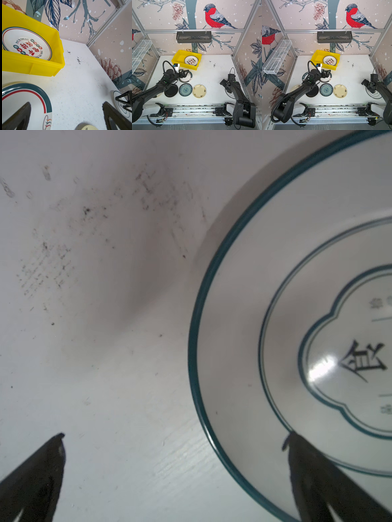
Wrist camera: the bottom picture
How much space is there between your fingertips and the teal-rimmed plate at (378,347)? My estimate: 10.3 cm.
